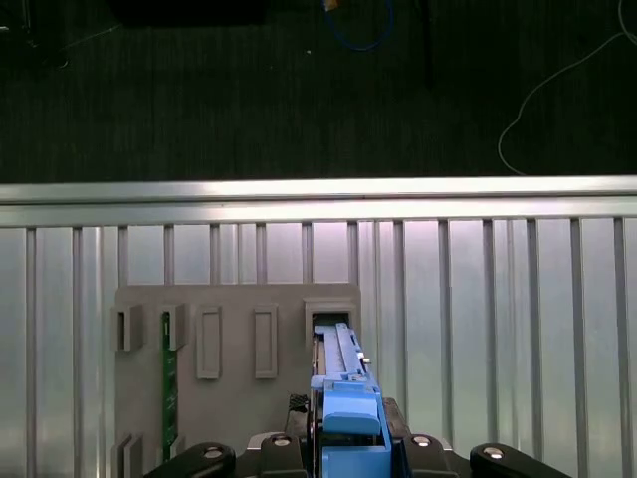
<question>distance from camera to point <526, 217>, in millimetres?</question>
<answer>347 mm.</answer>
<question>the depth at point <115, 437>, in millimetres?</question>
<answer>326 mm.</answer>
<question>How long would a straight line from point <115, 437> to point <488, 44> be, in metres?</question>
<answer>1.333 m.</answer>
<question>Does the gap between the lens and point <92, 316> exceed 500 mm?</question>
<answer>No.</answer>
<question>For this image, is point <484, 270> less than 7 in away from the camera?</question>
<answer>No.</answer>
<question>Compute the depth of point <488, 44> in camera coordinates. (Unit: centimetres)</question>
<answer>117.9 cm.</answer>
